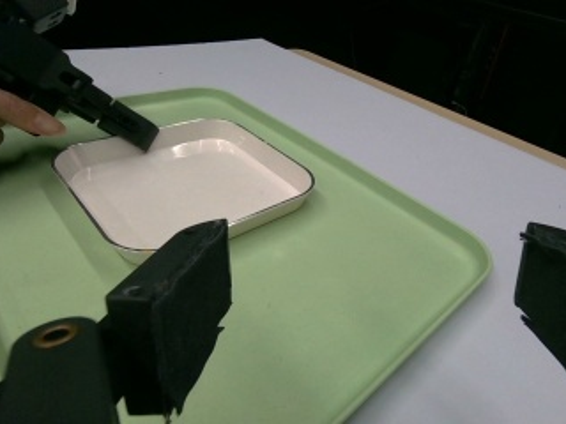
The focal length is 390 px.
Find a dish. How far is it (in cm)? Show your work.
Position in the image: (191, 177)
Opposite edges: (85, 210), (286, 153)
Size in the image = √((286 − 85)² + (210 − 153)²) = 209 px
Actual size ≈ 15.2 cm
Distance = focal length × actual size ÷ size in the image = 390 × 15.2 ÷ 209 = 28.4 cm
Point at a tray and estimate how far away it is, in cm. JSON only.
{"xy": [358, 265], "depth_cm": 25.5}
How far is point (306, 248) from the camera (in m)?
0.26
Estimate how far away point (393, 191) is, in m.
0.32
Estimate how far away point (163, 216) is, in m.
0.27
